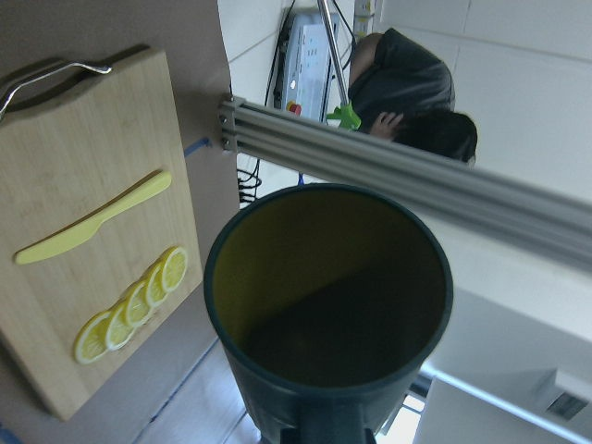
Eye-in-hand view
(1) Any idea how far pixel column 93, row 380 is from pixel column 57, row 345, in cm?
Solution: 9.1 cm.
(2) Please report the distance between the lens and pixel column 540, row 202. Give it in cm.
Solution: 41.2 cm.
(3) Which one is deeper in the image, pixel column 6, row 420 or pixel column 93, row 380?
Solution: Pixel column 93, row 380.
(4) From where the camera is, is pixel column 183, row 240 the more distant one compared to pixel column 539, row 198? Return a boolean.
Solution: True
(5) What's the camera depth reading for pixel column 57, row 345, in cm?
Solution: 42.0 cm.
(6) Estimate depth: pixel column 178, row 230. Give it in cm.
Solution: 52.9 cm.
